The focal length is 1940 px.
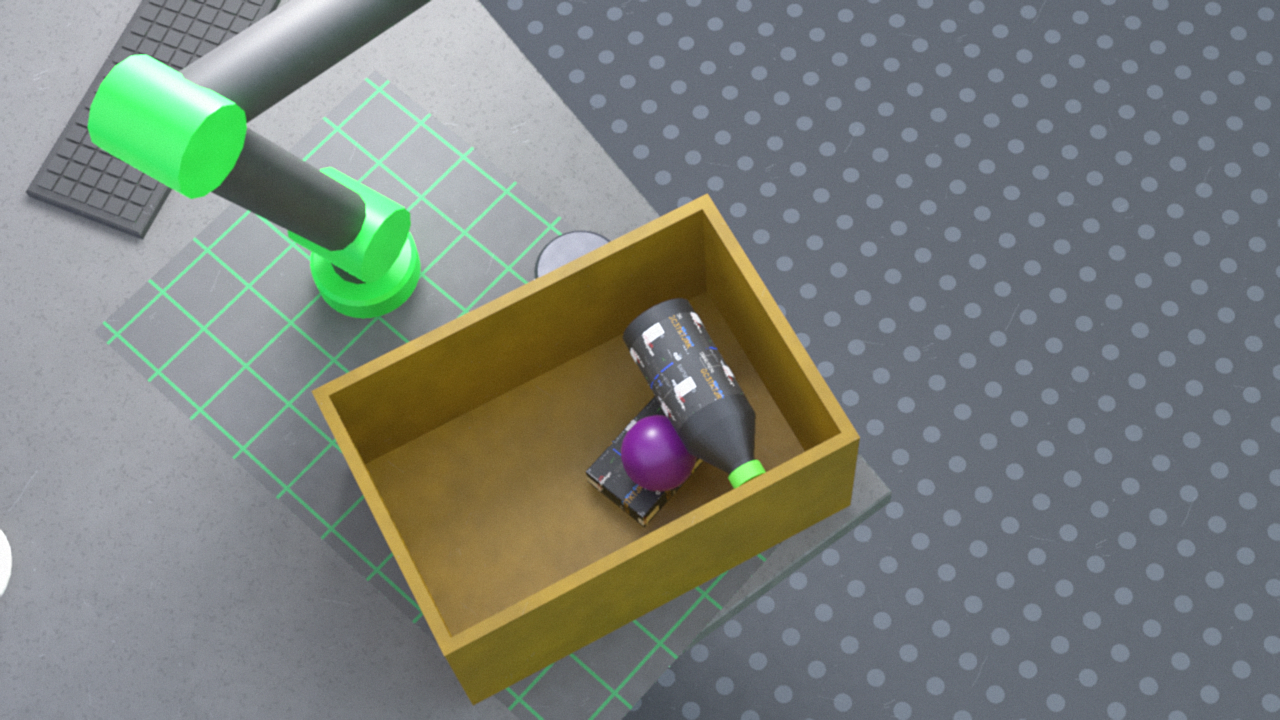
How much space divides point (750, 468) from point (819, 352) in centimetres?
106.9

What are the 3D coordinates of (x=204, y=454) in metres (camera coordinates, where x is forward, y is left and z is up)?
(1.803, 0.404, -0.088)

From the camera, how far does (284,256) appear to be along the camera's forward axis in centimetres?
188.0

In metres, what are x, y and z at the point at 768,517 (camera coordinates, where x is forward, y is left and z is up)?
(1.655, -0.109, -0.134)

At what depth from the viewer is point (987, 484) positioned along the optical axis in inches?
102.42

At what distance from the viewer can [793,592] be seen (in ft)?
8.389

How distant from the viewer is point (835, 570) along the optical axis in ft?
8.418

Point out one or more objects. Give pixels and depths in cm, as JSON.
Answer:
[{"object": "ball", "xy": [656, 455], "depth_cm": 167.5}]

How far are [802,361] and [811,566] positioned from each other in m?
0.990

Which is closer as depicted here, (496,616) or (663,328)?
(496,616)

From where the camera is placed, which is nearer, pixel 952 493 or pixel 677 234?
pixel 677 234

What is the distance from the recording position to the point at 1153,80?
2.832 metres

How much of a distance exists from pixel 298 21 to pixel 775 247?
1378 mm

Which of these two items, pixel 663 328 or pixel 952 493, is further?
pixel 952 493

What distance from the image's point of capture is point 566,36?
9.569ft

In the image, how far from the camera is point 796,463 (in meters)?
1.587

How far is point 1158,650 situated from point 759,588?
972 mm

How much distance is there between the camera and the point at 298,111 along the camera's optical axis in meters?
1.944
